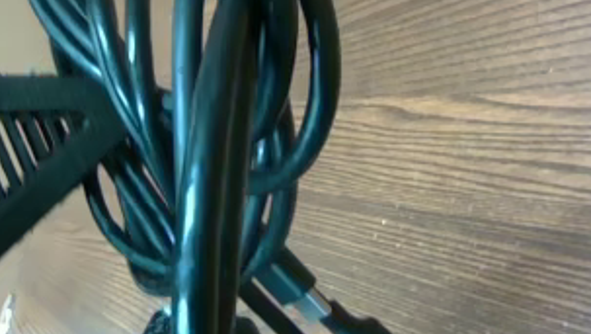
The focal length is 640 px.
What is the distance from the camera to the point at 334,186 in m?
0.470

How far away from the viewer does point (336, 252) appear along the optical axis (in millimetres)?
455

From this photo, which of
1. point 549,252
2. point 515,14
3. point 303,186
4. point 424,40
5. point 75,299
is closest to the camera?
point 549,252

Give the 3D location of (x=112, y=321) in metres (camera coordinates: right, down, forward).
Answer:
(-0.201, 0.168, 0.687)

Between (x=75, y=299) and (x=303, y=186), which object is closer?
(x=303, y=186)

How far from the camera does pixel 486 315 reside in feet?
1.186

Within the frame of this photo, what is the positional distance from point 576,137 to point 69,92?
0.893 ft

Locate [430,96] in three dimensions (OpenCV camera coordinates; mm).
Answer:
(86, -46, 421)

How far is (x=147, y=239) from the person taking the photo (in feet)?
0.548

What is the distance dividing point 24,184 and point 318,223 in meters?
0.328

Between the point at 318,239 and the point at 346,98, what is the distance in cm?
10.6

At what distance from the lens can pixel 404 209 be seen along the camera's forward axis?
0.417 m

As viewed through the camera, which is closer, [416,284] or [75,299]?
[416,284]

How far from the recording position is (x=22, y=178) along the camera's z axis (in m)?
0.163

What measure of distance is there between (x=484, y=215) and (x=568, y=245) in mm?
50

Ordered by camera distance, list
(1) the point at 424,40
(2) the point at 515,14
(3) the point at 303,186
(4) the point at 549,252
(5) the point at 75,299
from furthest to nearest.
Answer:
1. (5) the point at 75,299
2. (3) the point at 303,186
3. (1) the point at 424,40
4. (2) the point at 515,14
5. (4) the point at 549,252

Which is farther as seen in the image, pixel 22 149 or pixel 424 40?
pixel 424 40

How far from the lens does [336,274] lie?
451 millimetres

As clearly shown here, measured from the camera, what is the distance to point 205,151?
3.05 inches

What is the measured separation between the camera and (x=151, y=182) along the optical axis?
0.553 feet

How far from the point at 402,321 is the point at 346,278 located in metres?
0.054

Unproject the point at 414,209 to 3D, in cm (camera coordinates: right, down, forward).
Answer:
(7.3, 2.6, 41.2)

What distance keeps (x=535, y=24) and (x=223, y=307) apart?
13.58 inches
